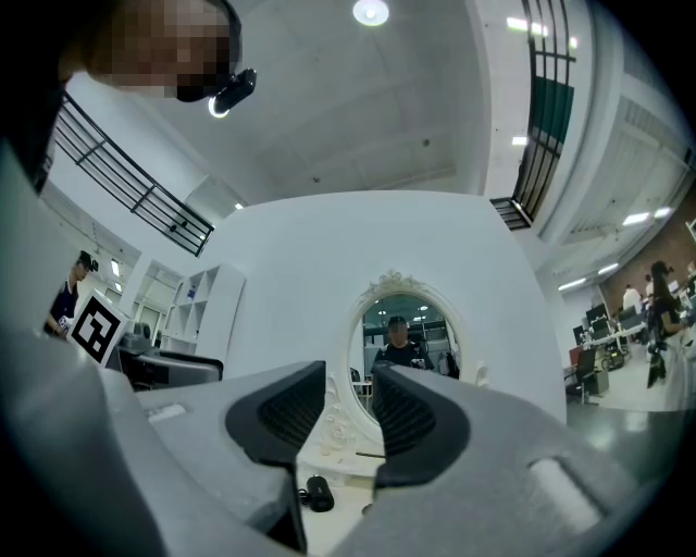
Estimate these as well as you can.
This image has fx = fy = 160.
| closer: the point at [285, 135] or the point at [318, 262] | The point at [318, 262] |
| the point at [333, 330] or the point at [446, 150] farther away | The point at [446, 150] |
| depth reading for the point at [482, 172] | 303cm |
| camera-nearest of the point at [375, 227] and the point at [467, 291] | The point at [467, 291] |
